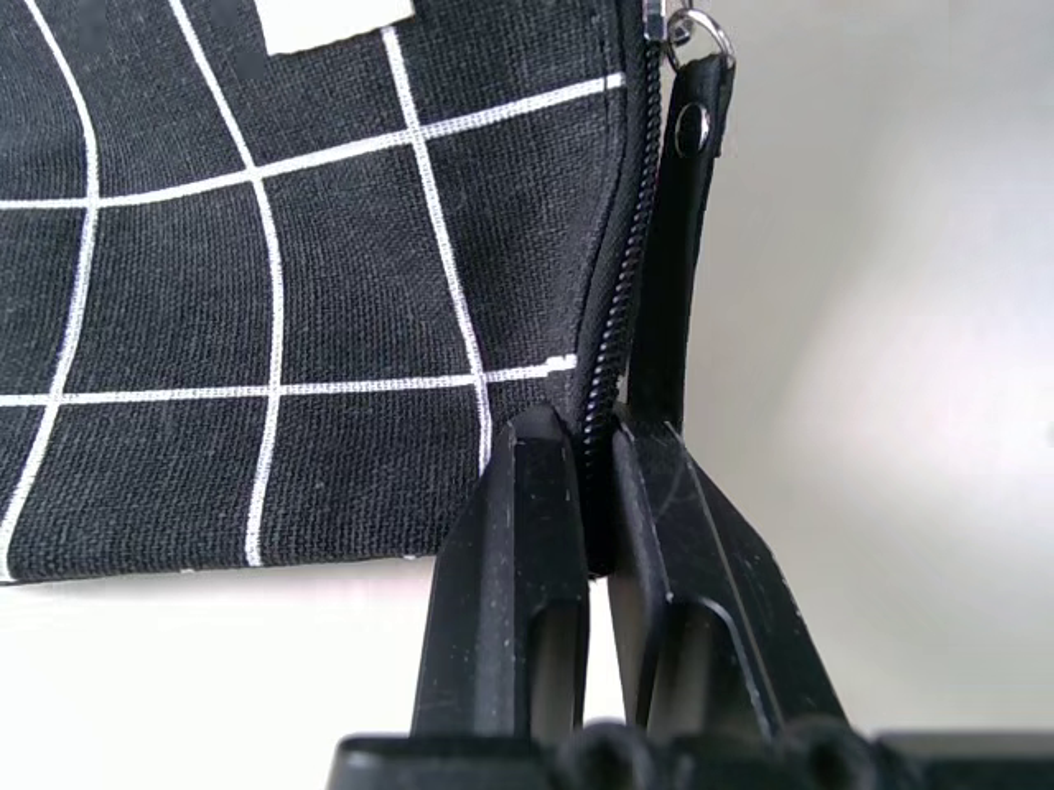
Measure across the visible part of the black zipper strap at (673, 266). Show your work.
Actual size ≈ 4.9 cm
Opposite edges: (651, 421), (705, 58)
Size in pixels = √((705 - 651)² + (421 - 58)²) = 367 px
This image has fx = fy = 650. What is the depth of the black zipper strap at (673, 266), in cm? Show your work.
Distance from the camera = focal length × actual size / size in pixels = 650 × 4.9 / 367 = 8.7 cm
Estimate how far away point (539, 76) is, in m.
0.096
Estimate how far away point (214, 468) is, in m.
0.110
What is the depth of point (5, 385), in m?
0.118
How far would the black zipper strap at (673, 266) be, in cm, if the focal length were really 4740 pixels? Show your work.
Distance from the camera = focal length × actual size / size in pixels = 4740 × 4.9 / 367 = 63.3 cm
